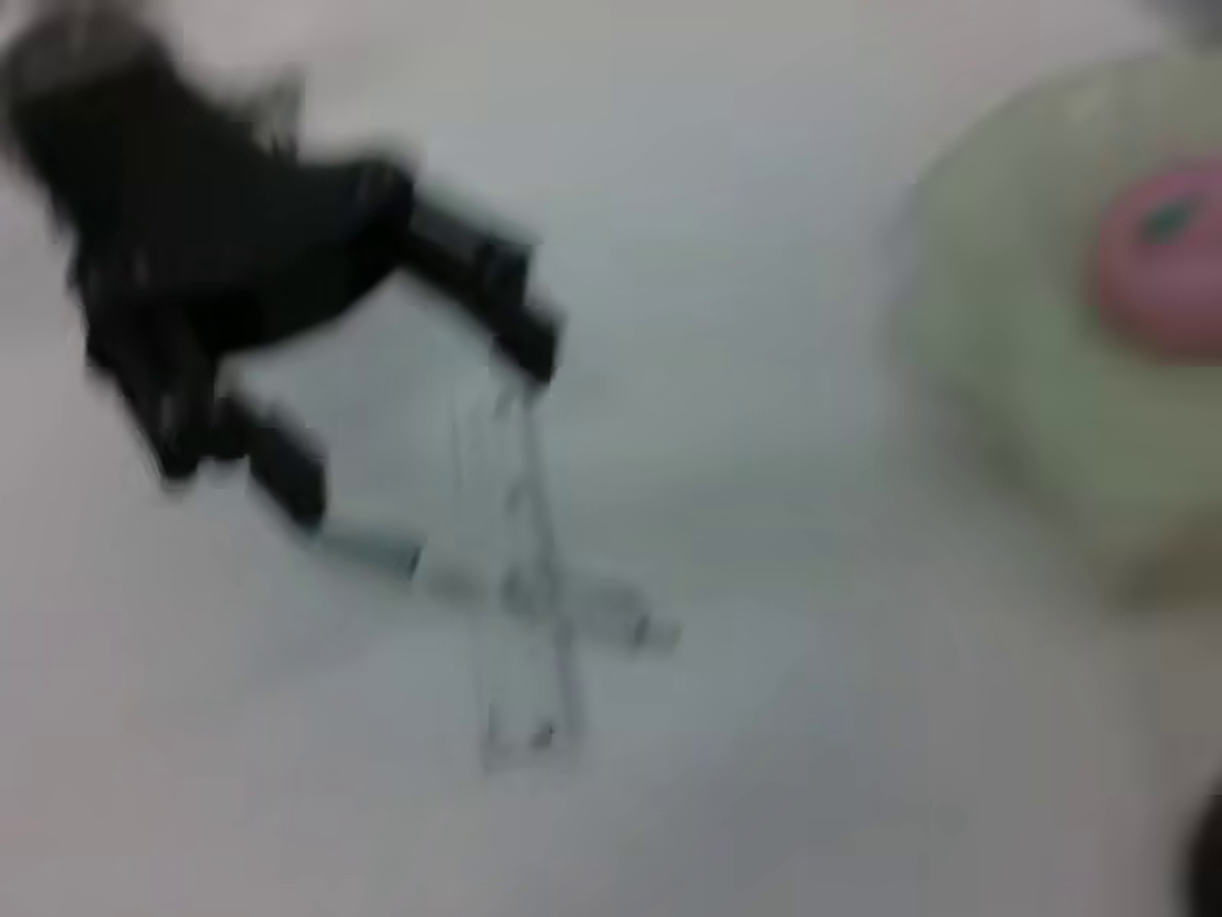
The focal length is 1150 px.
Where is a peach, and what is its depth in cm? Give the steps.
Pixel: (1161, 260)
Opposite edges: (1158, 172), (1158, 348)
Size in the image = 348 - 172 = 176 px
Physical size ≈ 6.1 cm
Distance = focal length × physical size / size in the image = 1150 × 6.1 / 176 = 39.9 cm
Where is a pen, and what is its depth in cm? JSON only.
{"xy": [602, 618], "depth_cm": 38.1}
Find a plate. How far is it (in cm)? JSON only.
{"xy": [1033, 381], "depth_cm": 40.4}
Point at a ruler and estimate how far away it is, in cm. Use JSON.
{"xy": [512, 614], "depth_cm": 38.8}
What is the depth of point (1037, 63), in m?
0.532
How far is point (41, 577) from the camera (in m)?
0.427
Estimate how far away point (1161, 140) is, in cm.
42.7
